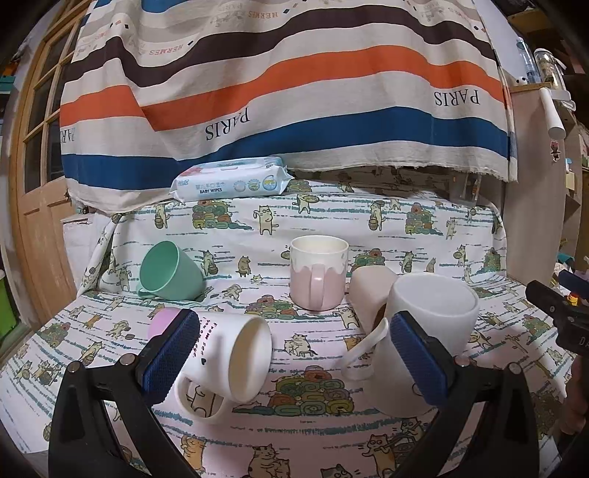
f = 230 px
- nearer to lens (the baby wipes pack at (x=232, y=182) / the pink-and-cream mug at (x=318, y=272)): pink-and-cream mug
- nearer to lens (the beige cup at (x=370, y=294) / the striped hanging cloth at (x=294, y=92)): beige cup
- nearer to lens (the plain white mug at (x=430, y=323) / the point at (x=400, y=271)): plain white mug at (x=430, y=323)
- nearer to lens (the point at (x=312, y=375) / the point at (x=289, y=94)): point at (x=312, y=375)
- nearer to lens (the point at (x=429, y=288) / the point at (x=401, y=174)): point at (x=429, y=288)
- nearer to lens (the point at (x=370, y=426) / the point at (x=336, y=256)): point at (x=370, y=426)
